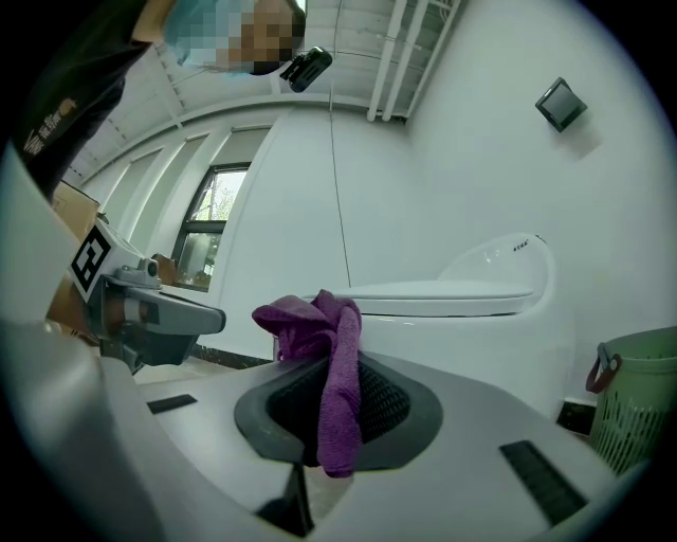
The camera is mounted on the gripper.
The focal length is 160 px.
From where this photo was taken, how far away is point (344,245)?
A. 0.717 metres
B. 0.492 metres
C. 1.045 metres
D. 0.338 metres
C
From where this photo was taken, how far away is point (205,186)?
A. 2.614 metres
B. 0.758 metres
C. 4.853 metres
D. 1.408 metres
D
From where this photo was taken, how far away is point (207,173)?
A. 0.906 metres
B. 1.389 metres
B
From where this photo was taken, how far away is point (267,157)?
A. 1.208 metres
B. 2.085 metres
A
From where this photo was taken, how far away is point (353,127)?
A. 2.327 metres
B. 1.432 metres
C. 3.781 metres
B
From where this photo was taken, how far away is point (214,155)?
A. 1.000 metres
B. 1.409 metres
B
